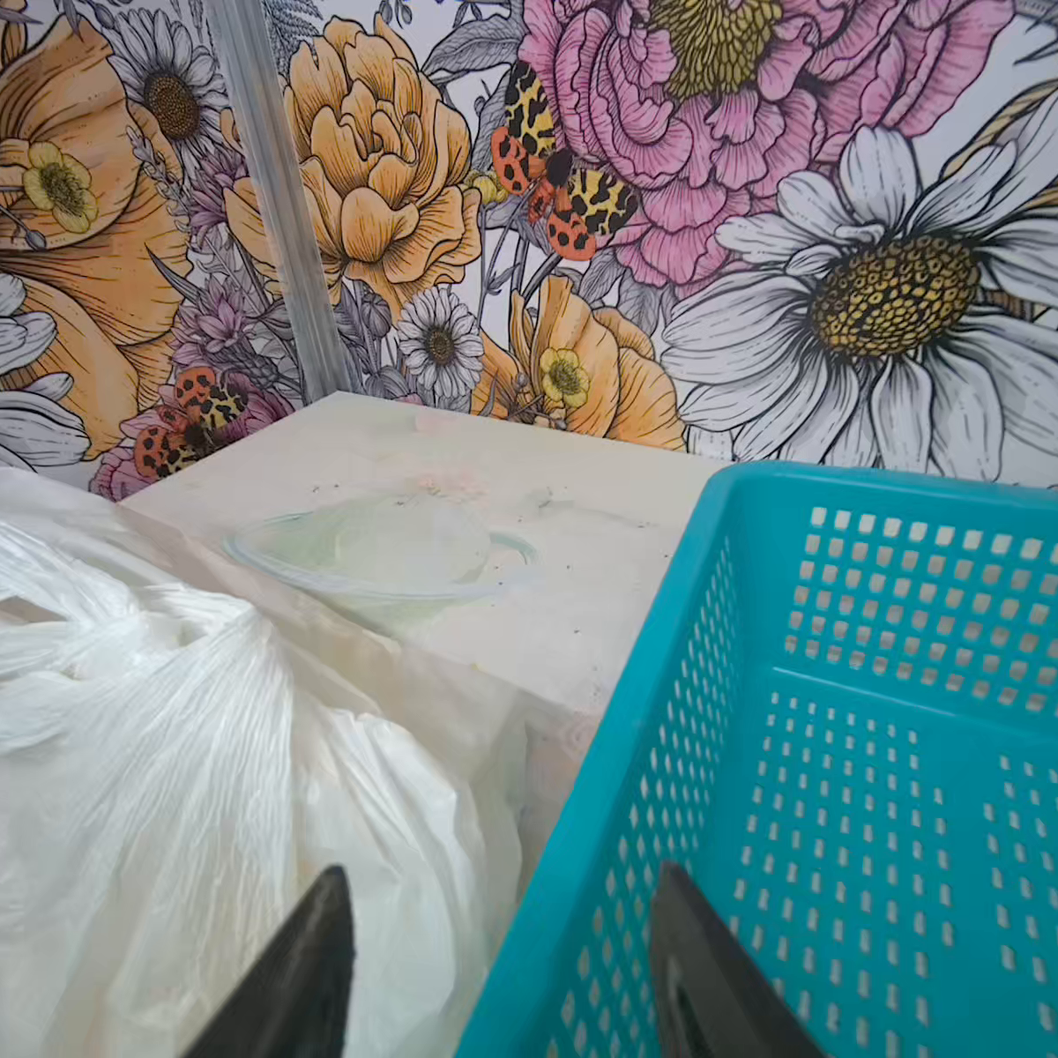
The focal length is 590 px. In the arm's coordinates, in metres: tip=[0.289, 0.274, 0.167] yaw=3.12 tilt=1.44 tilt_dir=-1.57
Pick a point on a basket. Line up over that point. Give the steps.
Basket: pixel (956, 778)
Where the gripper would land: (521, 1047)
Offset right in the picture ≈ 0.197 m
Offset up in the picture ≈ 0.121 m
Picture right, in the arm's axes = (cos(yaw), sin(yaw)) = (cos(3.12), sin(3.12)) = (-1.000, 0.022)
Picture up, in the arm's axes = (-sin(yaw), cos(yaw)) = (-0.022, -1.000)
Move = offset right × picture right + offset up × picture up = 0.197 × (-1.000, 0.022) + 0.121 × (-0.022, -1.000) = (-0.200, -0.117) m
New position = tip + move = (0.289, 0.274) + (-0.200, -0.117) = (0.089, 0.157) m
Length of the move = √((-0.200)² + (-0.117)²) = 0.232 m
Lined up to begin with (within 0.02 m)? 0.232 ≥ 0.02, so no
